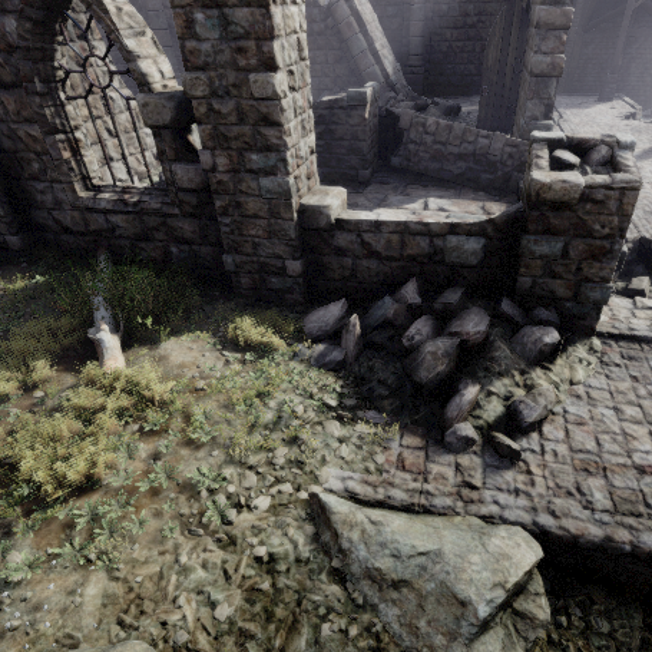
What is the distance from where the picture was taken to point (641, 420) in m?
5.44

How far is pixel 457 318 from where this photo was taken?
638cm

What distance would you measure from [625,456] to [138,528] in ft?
17.3

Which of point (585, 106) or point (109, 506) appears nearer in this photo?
point (109, 506)

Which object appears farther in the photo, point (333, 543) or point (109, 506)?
point (109, 506)

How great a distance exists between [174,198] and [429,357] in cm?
510

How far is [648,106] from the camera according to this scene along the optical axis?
27406 millimetres

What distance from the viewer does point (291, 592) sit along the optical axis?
400cm

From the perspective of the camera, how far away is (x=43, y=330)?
6874 millimetres

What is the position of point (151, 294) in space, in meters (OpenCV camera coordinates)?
(-2.55, -0.46, 7.06)

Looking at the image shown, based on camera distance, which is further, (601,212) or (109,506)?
(601,212)

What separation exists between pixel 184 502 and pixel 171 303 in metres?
3.34

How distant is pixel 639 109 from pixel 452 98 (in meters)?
9.05

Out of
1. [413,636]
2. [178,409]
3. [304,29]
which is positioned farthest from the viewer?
[304,29]

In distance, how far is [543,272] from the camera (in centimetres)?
646

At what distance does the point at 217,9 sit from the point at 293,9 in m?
1.05

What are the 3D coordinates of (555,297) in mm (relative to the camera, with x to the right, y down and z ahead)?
(3457, -426, 6618)

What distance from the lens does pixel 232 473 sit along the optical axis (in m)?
5.02

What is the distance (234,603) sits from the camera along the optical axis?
3907 mm

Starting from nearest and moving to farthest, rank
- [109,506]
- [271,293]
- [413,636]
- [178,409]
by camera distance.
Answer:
[413,636] → [109,506] → [178,409] → [271,293]

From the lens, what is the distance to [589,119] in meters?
19.7

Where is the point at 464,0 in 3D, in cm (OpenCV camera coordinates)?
(632, -1459, 2052)

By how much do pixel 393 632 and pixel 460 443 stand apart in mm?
2169
